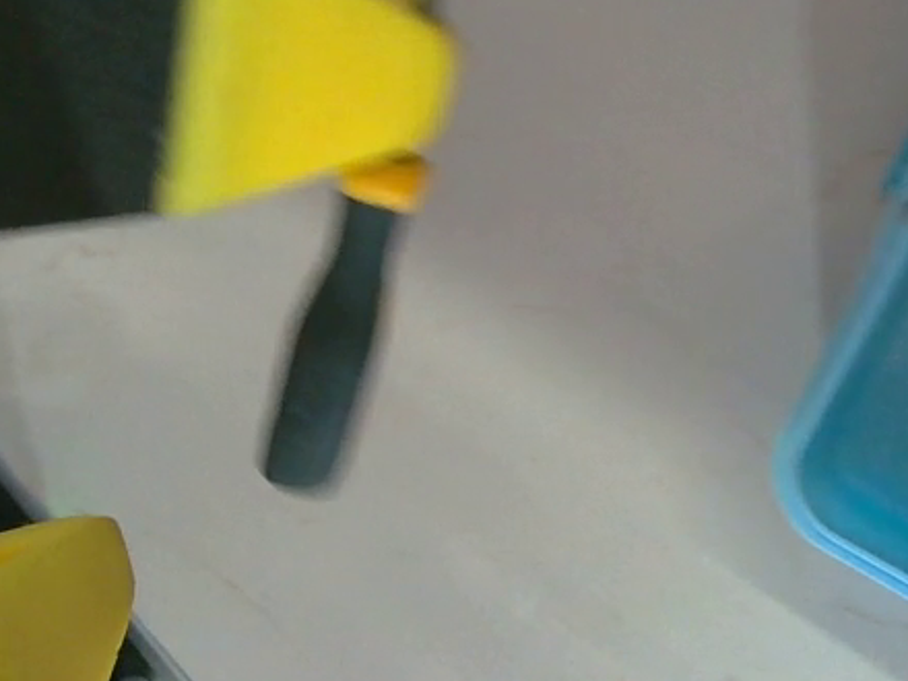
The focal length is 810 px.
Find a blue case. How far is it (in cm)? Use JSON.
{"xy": [888, 455], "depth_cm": 27.7}
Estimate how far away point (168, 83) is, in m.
0.085
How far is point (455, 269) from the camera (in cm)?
37.2
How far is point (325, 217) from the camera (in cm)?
41.1
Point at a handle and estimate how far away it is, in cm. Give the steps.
Pixel: (325, 372)
Edge pixels: (296, 336), (368, 356)
Span in the image = √((368 − 296)² + (356 − 336)²) = 75 px
Actual span ≈ 1.1 cm
Depth = focal length × actual span / span in the image = 810 × 1.1 / 75 = 11.9 cm
